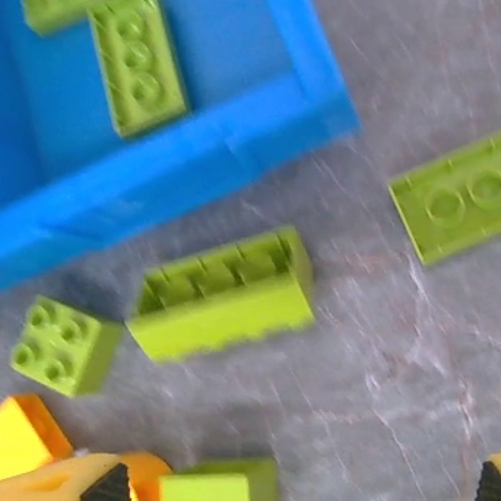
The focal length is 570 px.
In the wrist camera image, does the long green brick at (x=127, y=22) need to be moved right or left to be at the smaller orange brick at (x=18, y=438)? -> left
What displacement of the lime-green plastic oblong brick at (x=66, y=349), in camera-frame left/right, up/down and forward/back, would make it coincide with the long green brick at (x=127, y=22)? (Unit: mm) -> right by 16, up by 140 and forward by 27
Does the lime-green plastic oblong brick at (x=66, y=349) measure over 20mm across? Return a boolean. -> True
